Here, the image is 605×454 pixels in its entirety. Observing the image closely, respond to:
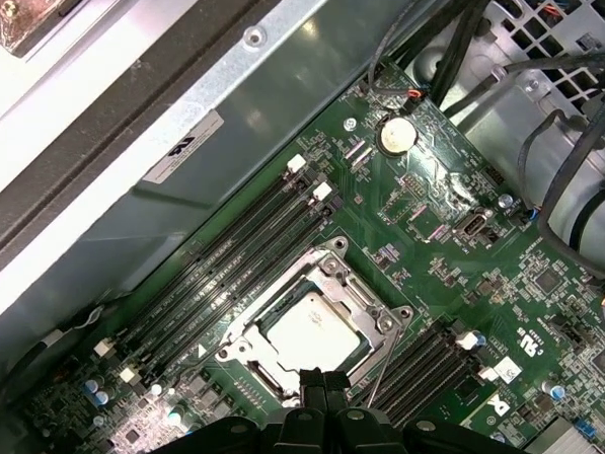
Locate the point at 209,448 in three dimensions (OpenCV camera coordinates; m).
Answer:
(-0.022, 0.052, 0.093)

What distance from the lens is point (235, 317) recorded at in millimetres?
233

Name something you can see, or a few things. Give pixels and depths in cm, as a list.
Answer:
- rod [382, 371]: 23.1 cm
- cover [355, 287]: 22.8 cm

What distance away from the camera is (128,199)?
123 millimetres

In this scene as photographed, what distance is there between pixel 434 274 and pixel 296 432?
0.159 meters

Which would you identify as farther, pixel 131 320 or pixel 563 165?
pixel 131 320

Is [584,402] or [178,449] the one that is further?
[584,402]

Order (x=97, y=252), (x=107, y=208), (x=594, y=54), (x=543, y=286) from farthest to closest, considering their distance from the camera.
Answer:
(x=543, y=286), (x=594, y=54), (x=97, y=252), (x=107, y=208)

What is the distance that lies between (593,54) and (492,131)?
0.199ft

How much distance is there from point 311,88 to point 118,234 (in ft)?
0.346

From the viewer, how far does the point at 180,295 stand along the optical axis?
232 mm

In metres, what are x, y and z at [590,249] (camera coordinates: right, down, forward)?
(0.178, 0.014, 0.247)

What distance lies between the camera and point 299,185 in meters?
0.222

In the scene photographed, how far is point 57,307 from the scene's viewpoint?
6.53 inches

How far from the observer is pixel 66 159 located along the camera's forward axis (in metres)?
0.084

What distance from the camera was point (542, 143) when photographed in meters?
0.248

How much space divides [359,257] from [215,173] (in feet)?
0.331

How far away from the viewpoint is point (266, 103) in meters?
0.151
